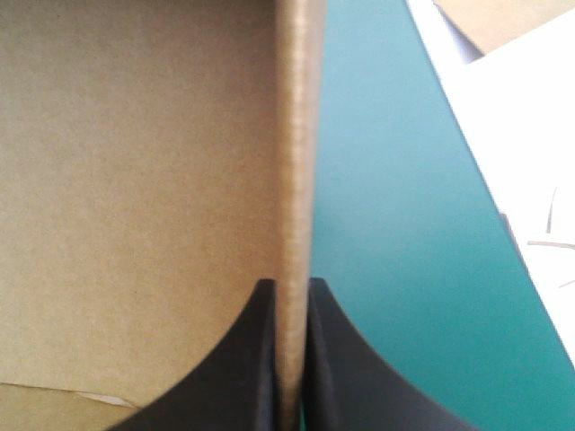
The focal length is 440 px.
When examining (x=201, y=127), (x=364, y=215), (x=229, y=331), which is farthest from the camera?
(x=364, y=215)

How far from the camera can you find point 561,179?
0.887ft

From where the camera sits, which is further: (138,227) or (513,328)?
(513,328)

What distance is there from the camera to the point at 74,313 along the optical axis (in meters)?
0.19

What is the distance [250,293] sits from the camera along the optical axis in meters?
0.18

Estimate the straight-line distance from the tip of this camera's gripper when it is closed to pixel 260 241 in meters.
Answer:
0.05

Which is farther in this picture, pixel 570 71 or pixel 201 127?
pixel 570 71

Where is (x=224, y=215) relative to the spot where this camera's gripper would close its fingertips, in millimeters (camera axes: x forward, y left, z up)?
(48, 25, 24)

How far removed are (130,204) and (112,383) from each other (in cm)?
8.6

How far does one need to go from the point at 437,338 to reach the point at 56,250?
0.703 ft

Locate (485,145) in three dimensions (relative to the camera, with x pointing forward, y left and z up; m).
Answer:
(0.268, -0.119, 0.029)

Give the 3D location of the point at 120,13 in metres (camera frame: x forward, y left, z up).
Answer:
(0.150, 0.055, 0.061)

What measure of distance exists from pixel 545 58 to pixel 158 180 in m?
0.24

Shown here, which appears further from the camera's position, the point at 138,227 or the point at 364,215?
the point at 364,215

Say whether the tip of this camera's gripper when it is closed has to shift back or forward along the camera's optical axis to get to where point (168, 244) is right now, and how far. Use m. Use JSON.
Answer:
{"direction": "forward", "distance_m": 0.053}

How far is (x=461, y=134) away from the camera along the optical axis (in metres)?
0.26

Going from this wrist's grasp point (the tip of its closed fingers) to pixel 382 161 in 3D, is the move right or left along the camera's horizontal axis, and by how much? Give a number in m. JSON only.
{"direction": "right", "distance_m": 0.055}

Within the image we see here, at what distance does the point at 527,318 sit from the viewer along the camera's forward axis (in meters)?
0.27

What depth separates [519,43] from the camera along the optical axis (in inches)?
10.52

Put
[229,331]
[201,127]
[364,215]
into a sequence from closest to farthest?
[229,331] → [201,127] → [364,215]

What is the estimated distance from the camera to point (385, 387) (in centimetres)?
7.1

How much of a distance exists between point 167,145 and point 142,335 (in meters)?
0.08

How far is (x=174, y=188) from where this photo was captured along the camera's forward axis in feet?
0.55

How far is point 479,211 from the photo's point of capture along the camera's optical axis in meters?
0.27

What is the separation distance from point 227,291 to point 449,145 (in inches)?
6.30

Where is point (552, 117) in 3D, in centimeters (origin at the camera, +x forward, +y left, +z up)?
(26.9, -15.9, 4.7)
